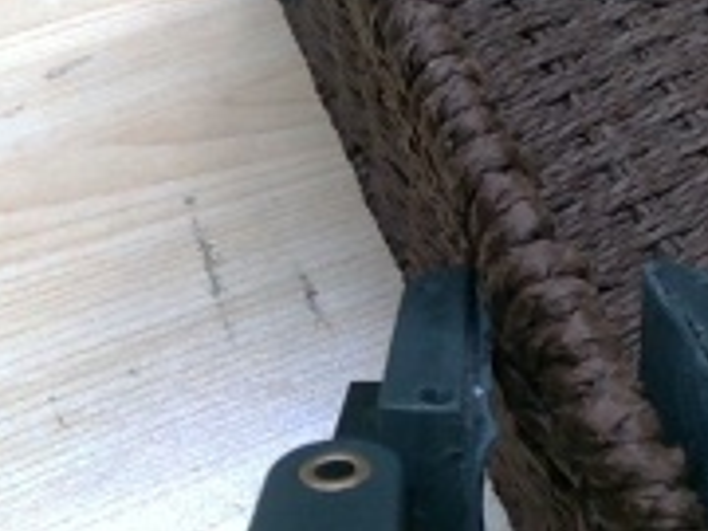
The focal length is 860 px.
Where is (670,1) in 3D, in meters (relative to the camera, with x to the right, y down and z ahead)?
(0.085, -0.071, 0.221)

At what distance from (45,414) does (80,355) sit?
15mm

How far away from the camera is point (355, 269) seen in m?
0.213

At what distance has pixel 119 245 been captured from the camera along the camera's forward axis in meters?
0.224

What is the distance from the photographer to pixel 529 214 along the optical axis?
0.303ft

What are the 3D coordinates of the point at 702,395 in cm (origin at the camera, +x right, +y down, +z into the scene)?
(3.3, 1.2, 7.8)

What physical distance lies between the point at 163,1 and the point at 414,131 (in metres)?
0.156

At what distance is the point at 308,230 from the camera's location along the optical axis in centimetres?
21.9

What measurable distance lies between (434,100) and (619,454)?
0.049m

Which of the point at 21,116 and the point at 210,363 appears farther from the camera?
the point at 21,116

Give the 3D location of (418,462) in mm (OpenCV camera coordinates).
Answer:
(6, 18, 77)

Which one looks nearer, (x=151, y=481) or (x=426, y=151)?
(x=426, y=151)

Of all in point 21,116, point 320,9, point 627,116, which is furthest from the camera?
point 21,116

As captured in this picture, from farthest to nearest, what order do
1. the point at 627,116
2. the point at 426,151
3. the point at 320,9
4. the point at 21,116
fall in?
the point at 21,116 → the point at 627,116 → the point at 320,9 → the point at 426,151

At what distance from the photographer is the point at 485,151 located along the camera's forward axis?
97mm

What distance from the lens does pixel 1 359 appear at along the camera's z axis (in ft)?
0.703

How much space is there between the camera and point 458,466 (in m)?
0.077

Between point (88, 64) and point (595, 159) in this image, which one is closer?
point (595, 159)

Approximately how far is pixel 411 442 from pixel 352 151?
0.147m

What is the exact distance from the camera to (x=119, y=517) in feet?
0.639

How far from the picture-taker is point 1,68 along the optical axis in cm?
25.2

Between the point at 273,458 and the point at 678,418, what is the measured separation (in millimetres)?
126

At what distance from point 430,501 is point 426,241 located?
0.287 feet
